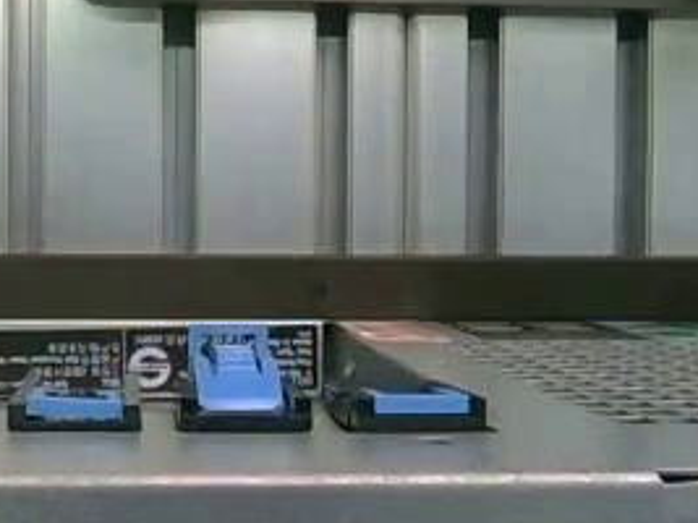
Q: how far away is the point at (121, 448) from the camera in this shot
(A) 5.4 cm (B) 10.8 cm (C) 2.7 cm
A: B
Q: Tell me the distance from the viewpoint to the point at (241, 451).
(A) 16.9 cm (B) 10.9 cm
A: B
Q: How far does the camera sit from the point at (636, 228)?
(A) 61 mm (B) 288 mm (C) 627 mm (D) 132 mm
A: B
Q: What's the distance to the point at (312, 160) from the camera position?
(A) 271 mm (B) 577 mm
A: A
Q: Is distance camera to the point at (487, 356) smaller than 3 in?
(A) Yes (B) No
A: B
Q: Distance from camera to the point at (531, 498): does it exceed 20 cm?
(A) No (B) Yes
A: A
